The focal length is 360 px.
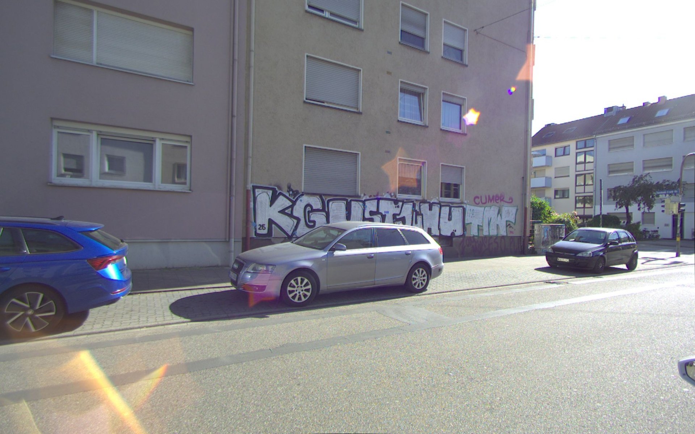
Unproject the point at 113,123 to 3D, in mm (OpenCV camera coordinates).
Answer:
(-5724, -2242, 8631)

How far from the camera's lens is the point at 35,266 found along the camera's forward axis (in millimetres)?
4546

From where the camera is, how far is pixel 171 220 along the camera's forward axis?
9257 millimetres

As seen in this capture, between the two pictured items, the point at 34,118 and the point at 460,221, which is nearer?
the point at 34,118

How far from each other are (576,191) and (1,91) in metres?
53.2

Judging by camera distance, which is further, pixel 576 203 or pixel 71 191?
pixel 576 203

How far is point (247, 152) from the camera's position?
33.5ft

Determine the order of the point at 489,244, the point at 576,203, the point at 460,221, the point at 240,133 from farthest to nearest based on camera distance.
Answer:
the point at 576,203
the point at 489,244
the point at 460,221
the point at 240,133

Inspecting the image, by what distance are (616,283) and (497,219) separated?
707cm

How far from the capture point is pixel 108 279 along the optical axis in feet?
16.6

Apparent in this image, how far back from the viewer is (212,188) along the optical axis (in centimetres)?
974

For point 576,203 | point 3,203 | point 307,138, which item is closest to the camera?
point 3,203

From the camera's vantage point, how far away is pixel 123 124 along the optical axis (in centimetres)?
874

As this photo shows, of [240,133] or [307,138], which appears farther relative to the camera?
[307,138]

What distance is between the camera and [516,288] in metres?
8.38

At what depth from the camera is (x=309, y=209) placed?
11.2m

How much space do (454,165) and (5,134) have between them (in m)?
13.6

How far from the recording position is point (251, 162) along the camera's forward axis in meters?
10.3

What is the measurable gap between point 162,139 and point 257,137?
8.10ft

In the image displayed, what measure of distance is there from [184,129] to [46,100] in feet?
9.26

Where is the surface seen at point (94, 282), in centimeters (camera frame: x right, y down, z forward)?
(-355, 83, 495)

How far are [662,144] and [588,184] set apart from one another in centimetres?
822

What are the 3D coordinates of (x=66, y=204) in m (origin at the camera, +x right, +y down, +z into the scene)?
(-6.50, -0.33, 8.17)
